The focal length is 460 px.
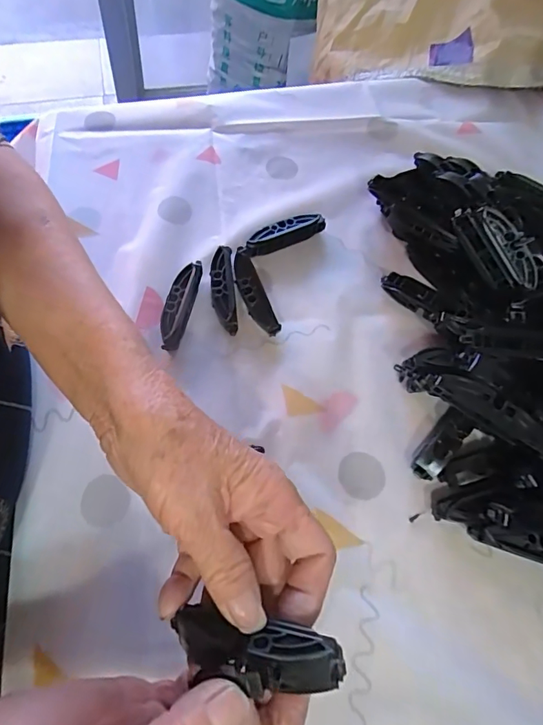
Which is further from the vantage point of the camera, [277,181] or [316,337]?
[277,181]

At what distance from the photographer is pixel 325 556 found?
0.775 feet

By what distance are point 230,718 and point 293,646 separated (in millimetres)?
34

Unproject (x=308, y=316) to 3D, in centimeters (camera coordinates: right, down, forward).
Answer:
(2.9, -4.0, 38.8)

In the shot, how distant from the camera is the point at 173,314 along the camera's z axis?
36.3 cm

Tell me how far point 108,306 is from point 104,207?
20.5cm

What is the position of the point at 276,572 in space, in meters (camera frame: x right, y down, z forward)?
(0.000, 0.099, 0.246)

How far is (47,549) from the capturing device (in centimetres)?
30.3

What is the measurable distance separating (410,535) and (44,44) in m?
1.72

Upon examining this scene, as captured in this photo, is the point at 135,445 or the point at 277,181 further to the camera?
the point at 277,181

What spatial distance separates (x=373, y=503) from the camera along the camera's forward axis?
1.142 feet

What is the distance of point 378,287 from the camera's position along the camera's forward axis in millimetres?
410

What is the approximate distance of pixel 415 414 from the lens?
0.37 m

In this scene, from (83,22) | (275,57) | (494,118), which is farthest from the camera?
(83,22)

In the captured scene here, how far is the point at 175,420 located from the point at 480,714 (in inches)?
9.70

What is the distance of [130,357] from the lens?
0.23m

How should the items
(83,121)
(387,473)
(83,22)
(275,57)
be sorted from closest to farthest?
(387,473) → (83,121) → (275,57) → (83,22)

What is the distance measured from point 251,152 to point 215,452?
339 millimetres

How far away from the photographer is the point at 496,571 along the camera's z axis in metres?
0.34

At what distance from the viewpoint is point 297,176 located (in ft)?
1.47

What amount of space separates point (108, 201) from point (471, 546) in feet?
1.30

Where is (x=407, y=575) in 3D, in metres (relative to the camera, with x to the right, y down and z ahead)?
(0.084, 0.132, 0.334)

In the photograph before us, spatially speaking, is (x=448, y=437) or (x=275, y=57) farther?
(x=275, y=57)
